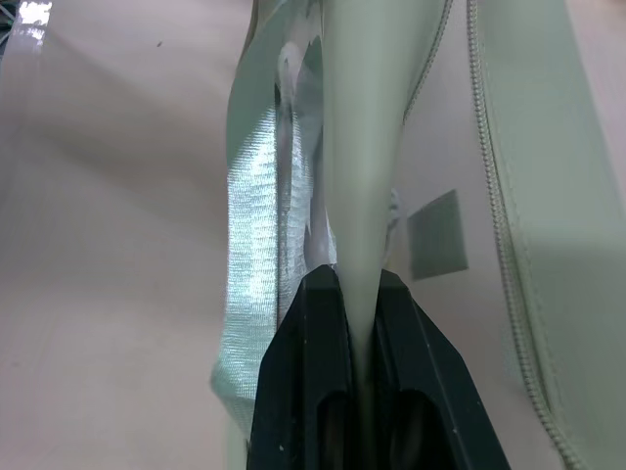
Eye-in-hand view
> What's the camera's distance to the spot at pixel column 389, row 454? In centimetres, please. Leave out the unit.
6
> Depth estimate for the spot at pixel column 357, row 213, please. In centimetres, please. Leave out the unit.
7
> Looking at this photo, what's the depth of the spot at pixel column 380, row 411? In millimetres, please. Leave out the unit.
65
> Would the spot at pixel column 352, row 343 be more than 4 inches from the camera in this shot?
Nope
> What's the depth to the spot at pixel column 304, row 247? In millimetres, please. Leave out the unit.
106
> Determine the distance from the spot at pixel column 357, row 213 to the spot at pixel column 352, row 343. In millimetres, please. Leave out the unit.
24
